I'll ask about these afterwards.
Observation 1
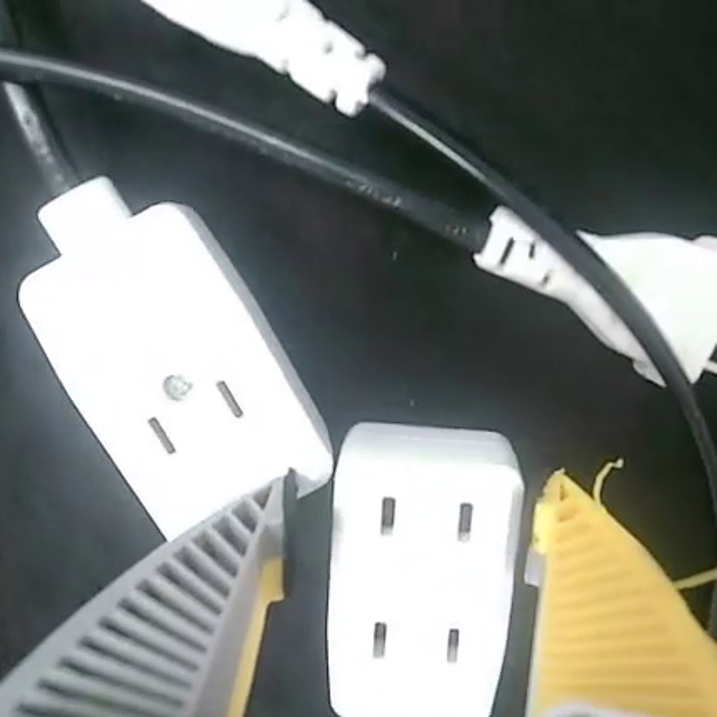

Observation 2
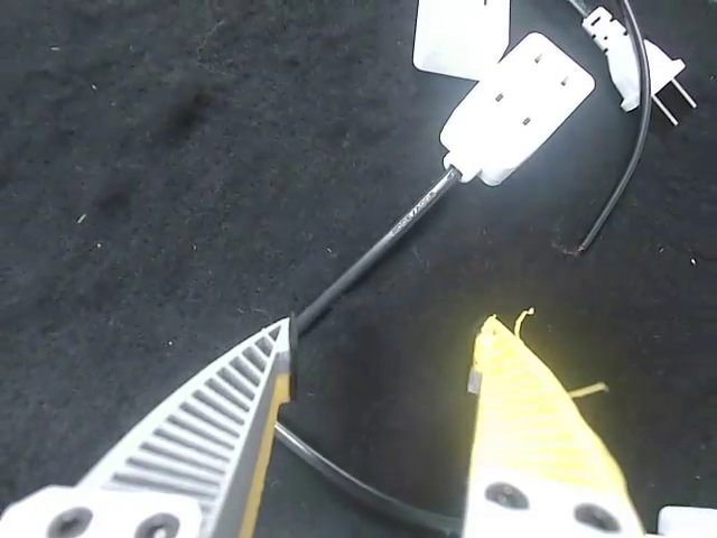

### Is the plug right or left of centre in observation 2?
right

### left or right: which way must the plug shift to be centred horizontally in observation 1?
right

